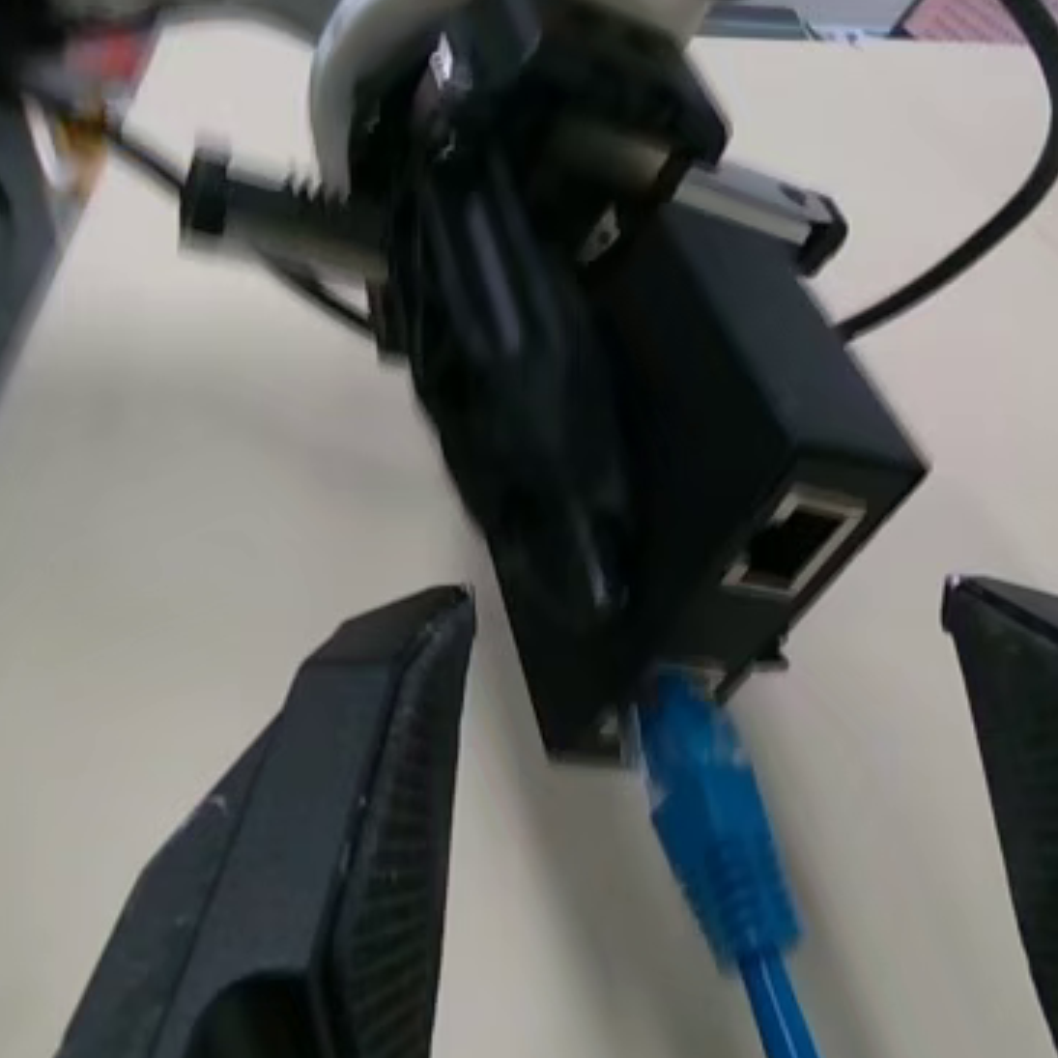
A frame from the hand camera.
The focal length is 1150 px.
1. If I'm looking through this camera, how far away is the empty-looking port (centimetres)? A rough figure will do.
13 centimeters
